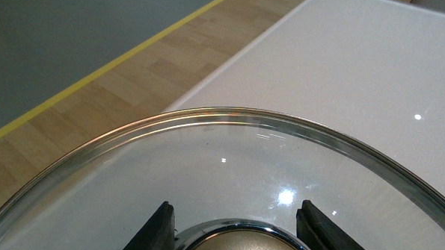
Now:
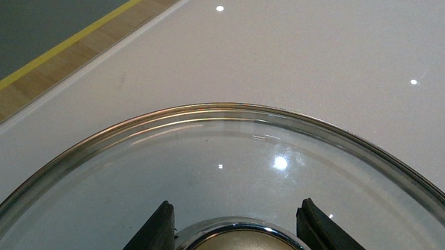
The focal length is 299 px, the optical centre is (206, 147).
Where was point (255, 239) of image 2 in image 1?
moved
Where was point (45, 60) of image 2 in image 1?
[60, 98]
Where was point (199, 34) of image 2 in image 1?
hidden
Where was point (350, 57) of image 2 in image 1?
hidden
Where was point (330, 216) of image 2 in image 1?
out of view
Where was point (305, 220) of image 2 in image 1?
on the gripper
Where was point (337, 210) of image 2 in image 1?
out of view
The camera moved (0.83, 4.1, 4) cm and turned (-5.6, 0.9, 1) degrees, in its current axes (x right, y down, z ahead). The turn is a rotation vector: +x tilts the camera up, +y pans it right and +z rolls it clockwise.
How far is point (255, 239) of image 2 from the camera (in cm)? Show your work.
Match in image 1: it moved, so can't triangulate
Estimated depth: about 7.7 cm
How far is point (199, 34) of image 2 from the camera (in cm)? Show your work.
Match in image 1: hidden, so can't triangulate
Estimated depth: about 25.2 cm
